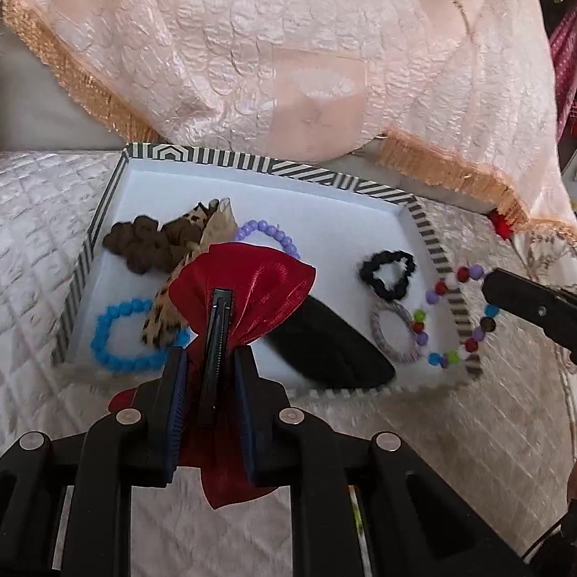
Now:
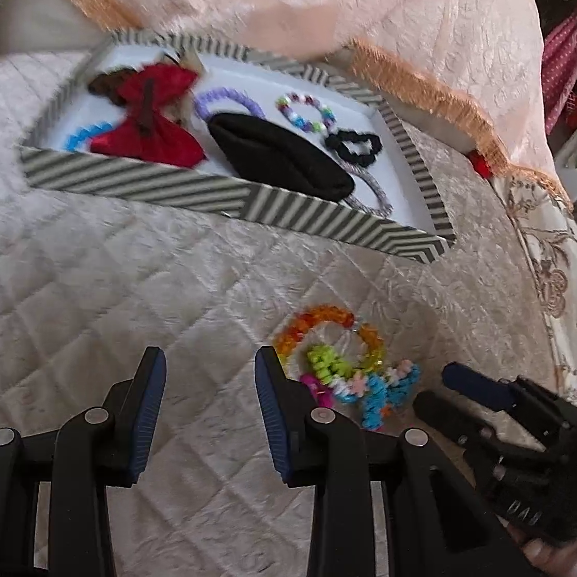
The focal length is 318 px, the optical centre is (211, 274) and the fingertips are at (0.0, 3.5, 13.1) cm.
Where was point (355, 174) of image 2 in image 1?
[389, 316]
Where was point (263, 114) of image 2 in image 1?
[297, 254]
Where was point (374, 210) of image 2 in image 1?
[406, 353]
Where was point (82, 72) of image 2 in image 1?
[99, 224]
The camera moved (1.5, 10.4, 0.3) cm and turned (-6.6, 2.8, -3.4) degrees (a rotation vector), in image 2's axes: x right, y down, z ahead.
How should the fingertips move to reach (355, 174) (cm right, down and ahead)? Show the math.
In image 1: (389, 316)
Lens distortion: too large to triangulate
Estimated depth ≈ 26.2 cm
Right of the camera ≈ 13.2 cm
Down from the camera ≈ -9.2 cm
From the fingertips = (right, down, depth) - fingertips = (13.2, -9.2, 26.2) - (0.0, 3.5, 13.1) = (13.2, -12.7, 13.1) cm
If I closed now, would that point be between the fingertips? no
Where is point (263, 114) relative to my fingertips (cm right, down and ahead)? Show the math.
In image 1: (297, 254)
Lens distortion: too large to triangulate
Estimated depth ≈ 26.8 cm
Right of the camera ≈ 4.8 cm
Down from the camera ≈ -14.9 cm
From the fingertips = (right, down, depth) - fingertips = (4.8, -14.9, 26.8) - (0.0, 3.5, 13.1) = (4.8, -18.4, 13.7) cm
If I closed now, would that point be between the fingertips? no
